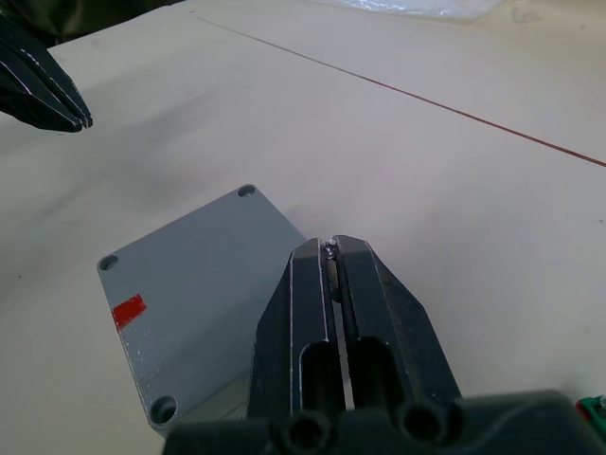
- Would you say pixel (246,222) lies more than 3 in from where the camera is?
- Yes
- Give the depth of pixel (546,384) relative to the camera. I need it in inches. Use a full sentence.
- In this image, the depth of pixel (546,384) is roughly 5 in.
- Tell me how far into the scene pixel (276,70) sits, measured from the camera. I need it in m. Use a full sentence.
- The range from the camera to pixel (276,70) is 0.36 m.
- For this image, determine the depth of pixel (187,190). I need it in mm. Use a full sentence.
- Pixel (187,190) has a depth from the camera of 246 mm.
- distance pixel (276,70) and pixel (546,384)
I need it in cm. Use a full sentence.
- The straight-line distance between pixel (276,70) and pixel (546,384) is 32 cm.
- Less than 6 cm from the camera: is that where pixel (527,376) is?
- No
